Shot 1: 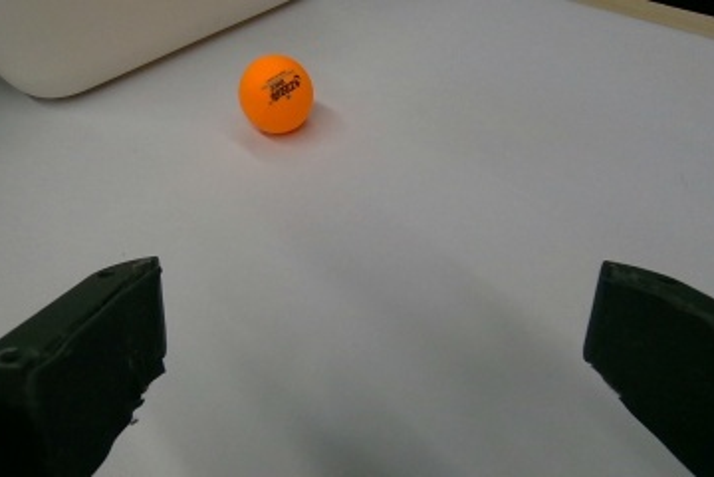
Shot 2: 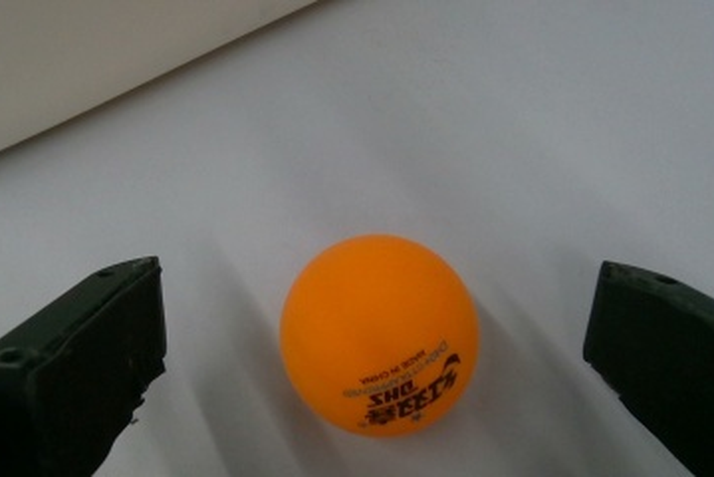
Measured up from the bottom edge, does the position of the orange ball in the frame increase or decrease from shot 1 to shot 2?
decrease
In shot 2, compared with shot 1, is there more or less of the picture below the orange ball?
less
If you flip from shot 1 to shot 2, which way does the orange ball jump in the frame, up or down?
down
